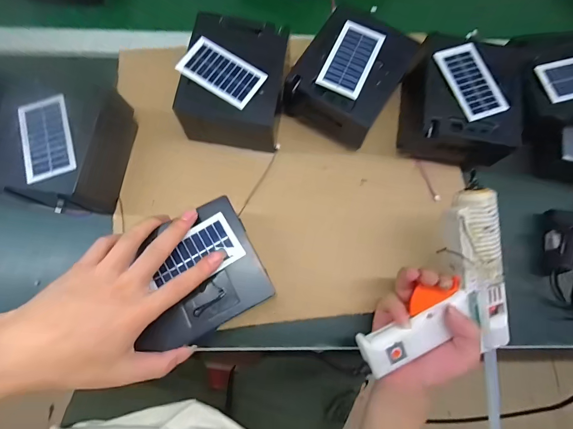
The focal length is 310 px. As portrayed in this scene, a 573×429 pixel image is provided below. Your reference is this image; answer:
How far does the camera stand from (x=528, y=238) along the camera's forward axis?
1.422ft

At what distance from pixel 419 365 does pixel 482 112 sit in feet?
0.95

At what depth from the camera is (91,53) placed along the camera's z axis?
446 millimetres

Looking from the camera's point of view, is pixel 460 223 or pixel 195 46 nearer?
pixel 460 223

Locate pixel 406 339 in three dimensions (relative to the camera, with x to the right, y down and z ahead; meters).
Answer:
(0.119, 0.125, 0.314)

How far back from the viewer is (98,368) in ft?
0.82

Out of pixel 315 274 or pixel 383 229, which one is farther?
pixel 315 274

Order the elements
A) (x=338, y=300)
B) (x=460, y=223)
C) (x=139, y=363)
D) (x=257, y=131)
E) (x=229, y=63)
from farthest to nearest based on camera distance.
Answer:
(x=338, y=300), (x=257, y=131), (x=229, y=63), (x=460, y=223), (x=139, y=363)

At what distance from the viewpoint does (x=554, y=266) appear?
385mm

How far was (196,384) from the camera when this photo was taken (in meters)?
0.55

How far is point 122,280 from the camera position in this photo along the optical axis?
0.27 meters

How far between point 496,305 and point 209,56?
1.384ft

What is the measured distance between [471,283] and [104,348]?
1.118ft

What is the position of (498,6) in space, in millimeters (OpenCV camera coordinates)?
(401, -393, 594)

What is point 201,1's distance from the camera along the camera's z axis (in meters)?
0.68

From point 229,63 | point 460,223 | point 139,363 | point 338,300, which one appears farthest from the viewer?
point 338,300

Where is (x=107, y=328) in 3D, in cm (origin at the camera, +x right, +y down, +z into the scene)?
(-14.3, 9.1, 25.2)

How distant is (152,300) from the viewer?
273 millimetres

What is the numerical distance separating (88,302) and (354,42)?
386mm

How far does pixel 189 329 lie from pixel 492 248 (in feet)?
1.00

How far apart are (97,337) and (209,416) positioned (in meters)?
0.30

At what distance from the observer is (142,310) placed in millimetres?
268

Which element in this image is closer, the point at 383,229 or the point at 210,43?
the point at 210,43
